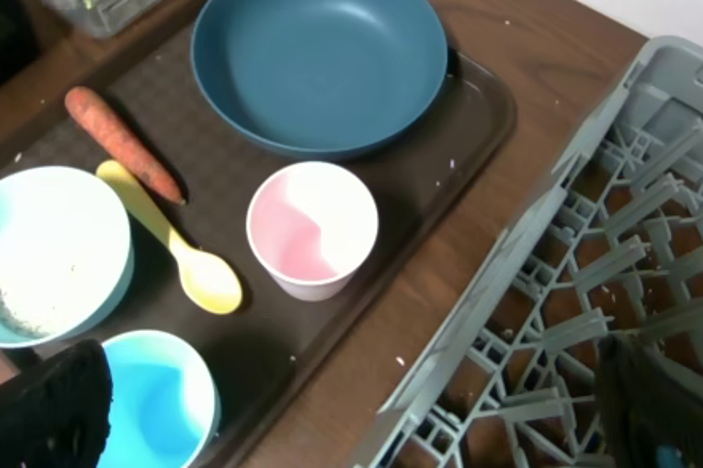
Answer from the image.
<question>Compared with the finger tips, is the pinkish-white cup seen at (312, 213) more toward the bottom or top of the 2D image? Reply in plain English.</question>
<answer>The pinkish-white cup seen at (312, 213) is closer to the top edge than the finger tips.</answer>
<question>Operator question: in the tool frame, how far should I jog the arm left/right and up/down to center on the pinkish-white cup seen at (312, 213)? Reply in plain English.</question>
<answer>The alignment correction needed for the pinkish-white cup seen at (312, 213) in gripper coordinates is 2.1 cm left and 8.7 cm down.</answer>
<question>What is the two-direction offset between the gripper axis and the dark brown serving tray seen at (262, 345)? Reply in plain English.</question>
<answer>The sideways and vertical offset from the gripper's axis to the dark brown serving tray seen at (262, 345) is 5.5 cm left and 16.9 cm down.</answer>
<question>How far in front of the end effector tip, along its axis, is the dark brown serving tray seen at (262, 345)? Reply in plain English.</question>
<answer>Along where the gripper points, the separation between its tips and the dark brown serving tray seen at (262, 345) is 20.4 cm.</answer>
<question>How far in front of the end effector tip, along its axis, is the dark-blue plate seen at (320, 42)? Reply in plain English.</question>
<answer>Along where the gripper points, the separation between its tips and the dark-blue plate seen at (320, 42) is 40.5 cm.</answer>
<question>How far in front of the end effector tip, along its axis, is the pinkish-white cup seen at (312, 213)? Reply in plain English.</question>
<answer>Along where the gripper points, the separation between its tips and the pinkish-white cup seen at (312, 213) is 24.0 cm.</answer>
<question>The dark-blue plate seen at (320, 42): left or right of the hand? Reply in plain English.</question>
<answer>To center on the dark-blue plate seen at (320, 42), the arm must translate left.</answer>
